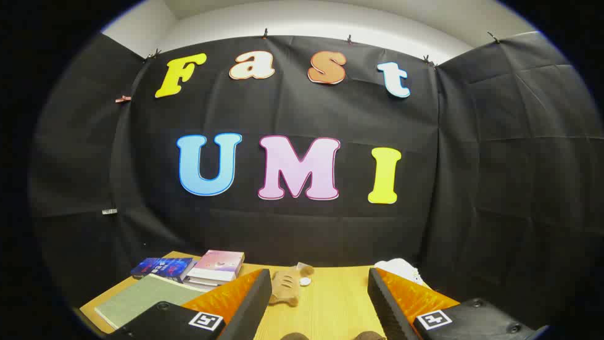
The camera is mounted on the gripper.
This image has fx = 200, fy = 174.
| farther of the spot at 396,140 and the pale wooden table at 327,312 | The spot at 396,140. |
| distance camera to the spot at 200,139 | 865mm. |
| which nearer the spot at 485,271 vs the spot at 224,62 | The spot at 485,271. |
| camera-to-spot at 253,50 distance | 896mm. |
